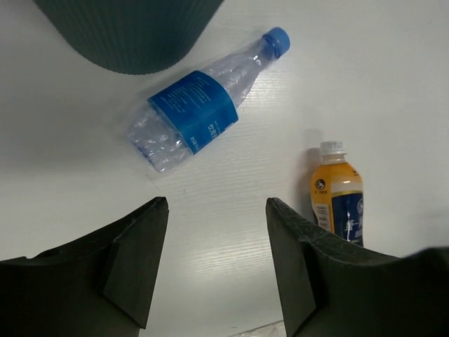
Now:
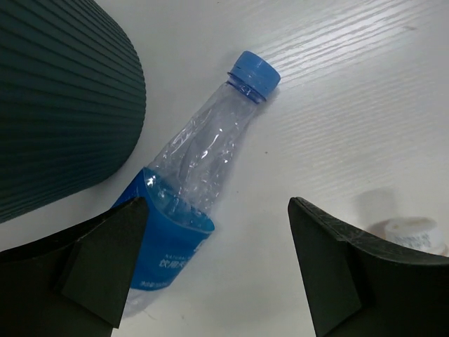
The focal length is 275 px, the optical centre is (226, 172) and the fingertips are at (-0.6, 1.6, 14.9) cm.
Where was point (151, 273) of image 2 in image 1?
[201, 132]
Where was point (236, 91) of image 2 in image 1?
[267, 44]
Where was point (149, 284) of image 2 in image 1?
[194, 142]
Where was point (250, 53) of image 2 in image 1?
[280, 29]
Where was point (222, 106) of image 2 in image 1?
[256, 49]
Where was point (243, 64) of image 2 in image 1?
[275, 33]
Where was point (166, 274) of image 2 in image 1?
[205, 138]
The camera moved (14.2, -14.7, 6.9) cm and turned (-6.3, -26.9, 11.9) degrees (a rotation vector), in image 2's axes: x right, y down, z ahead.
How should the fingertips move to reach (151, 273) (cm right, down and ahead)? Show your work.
Match in image 1: (201, 132)
Lens distortion: small
Without the rotation = (201, 132) rotated by (6.3, 26.9, -11.9) degrees = (323, 89)
Shift in y = 89 - 273 = -184 px
Pixels from centre = 89 - 172 = -83 px
Depth = (focal length × move down - pixels from centre × move ahead) / shift = (275 × (-14.7) - (-83) × 6.9) / (-184) = (-4042.5 - (-572.7)) / (-184) = -3469.8 / (-184) = 18.9 cm
Right of the camera = (x - centre x) × depth / focal length = (151 - 226) × 18.9 / 275 = -5.2 cm
Down from the camera = (y - centre y) × depth / focal length = (273 - 172) × 18.9 / 275 = 6.9 cm
Offset = (right, down, depth) - fingertips = (-5.2, 6.9, 18.9) - (-0.6, 1.6, 14.9) = (-4.6, 5.3, 4.0) cm
Would closing now pinch that exact spot? no
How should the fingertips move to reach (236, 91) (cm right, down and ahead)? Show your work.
Match in image 1: (267, 44)
Lens distortion: small
Without the rotation = (267, 44) rotated by (6.3, 26.9, -11.9) degrees = (387, -47)
Shift in x = 387 - 236 = 151 px
Pixels from centre = 387 - 226 = 161 px
Depth = (focal length × move right - pixels from centre × move ahead) / shift = (275 × 14.2 - 161 × 6.9) / 151 = (3905 - 1110.9) / 151 = 2794.1 / 151 = 18.5 cm
Right of the camera = (x - centre x) × depth / focal length = (236 - 226) × 18.5 / 275 = 0.7 cm
Down from the camera = (y - centre y) × depth / focal length = (91 - 172) × 18.5 / 275 = -5.4 cm
Offset = (right, down, depth) - fingertips = (0.7, -5.4, 18.5) - (-0.6, 1.6, 14.9) = (1.3, -7.0, 3.6) cm
Would closing now pinch that exact spot? no
